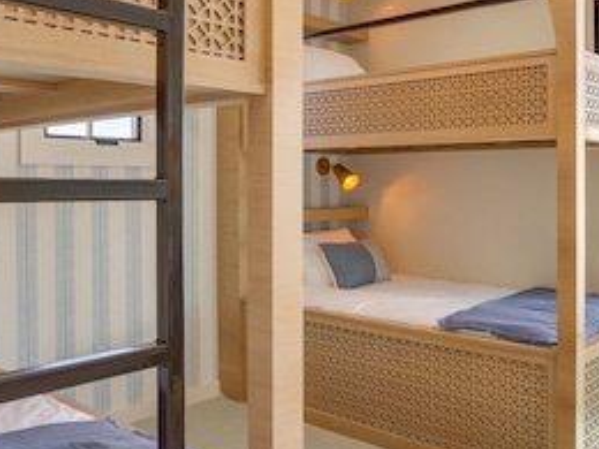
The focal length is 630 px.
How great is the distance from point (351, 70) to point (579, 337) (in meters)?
2.44

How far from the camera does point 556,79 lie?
2.42 meters

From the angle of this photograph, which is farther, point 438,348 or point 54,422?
point 438,348

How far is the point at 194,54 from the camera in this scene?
3.95 ft

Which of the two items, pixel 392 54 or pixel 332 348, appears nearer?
pixel 332 348

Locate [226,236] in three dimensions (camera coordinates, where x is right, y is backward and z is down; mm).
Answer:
(-401, -3974, 52)

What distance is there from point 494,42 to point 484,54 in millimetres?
96

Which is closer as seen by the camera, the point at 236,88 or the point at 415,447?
the point at 236,88

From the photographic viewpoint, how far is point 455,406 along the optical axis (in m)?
2.89

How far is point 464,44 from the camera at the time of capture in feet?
13.2

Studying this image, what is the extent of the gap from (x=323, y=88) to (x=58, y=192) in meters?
2.58

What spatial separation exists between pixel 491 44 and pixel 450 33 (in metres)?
0.34

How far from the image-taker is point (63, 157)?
11.2 feet

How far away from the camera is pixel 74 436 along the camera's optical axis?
70.5 inches

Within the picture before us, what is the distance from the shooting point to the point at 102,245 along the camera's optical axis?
11.9ft

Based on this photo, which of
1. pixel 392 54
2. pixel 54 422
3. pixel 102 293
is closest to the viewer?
pixel 54 422

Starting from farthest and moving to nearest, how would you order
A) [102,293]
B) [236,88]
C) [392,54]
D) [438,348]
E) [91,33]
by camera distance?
[392,54], [102,293], [438,348], [236,88], [91,33]

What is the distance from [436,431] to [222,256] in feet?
5.61

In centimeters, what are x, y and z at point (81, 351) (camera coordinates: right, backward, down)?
(-108, -359, 63)

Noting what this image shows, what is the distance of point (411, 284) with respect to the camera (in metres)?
4.06

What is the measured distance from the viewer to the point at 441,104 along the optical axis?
281 centimetres

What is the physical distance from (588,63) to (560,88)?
19 centimetres

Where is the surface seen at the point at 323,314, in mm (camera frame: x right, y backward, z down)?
(160, -3468, 470)
